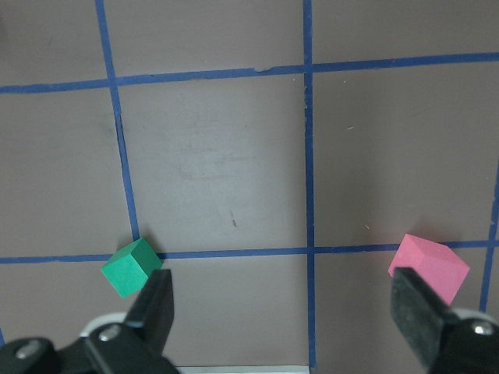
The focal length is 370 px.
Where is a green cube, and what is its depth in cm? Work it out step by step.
Location: (127, 270)
Endpoints: (111, 283), (154, 251)
Size in pixels = √((154 - 111)² + (283 - 251)²) = 54 px
Physical size ≈ 6.7 cm
Depth = focal length × physical size / size in pixels = 370 × 6.7 / 54 = 45.9 cm
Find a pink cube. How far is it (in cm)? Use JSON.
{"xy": [433, 260], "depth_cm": 42.8}
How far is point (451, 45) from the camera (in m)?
0.419
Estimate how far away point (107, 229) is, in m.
0.503
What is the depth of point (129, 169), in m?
0.478
